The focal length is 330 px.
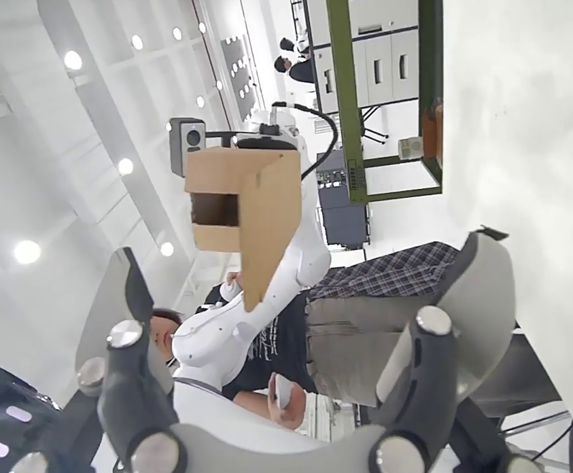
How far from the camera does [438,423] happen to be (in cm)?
6.2

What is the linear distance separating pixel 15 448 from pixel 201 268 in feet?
17.039

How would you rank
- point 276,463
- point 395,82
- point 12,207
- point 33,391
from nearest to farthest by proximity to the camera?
point 276,463 < point 33,391 < point 395,82 < point 12,207

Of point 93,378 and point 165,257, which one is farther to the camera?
point 165,257

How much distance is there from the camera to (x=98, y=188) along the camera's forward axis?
4.605 metres

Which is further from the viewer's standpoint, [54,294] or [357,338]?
[54,294]

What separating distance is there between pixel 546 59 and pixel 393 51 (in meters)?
1.765

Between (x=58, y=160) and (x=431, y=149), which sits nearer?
(x=431, y=149)

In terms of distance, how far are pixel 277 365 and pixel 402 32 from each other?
5.826ft

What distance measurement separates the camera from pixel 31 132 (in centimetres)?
395.5

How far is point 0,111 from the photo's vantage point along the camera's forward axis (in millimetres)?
3660

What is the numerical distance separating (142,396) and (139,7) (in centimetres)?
714.3

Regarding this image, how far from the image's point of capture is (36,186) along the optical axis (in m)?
3.959

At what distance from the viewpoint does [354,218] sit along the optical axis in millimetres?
4902

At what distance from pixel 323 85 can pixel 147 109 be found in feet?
15.112

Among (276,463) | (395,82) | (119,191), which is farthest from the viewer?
(119,191)

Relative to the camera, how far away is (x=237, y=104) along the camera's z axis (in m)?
6.802

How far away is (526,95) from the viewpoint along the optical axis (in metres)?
0.314

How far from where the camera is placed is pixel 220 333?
615mm

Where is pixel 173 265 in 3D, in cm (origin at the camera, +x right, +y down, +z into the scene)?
(-194.0, 46.7, 546.3)

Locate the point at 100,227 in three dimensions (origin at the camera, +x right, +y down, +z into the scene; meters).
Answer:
(-2.664, -0.144, 4.561)

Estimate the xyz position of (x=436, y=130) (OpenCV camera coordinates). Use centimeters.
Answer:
(52.4, -37.9, 111.6)

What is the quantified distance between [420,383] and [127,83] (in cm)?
614.7
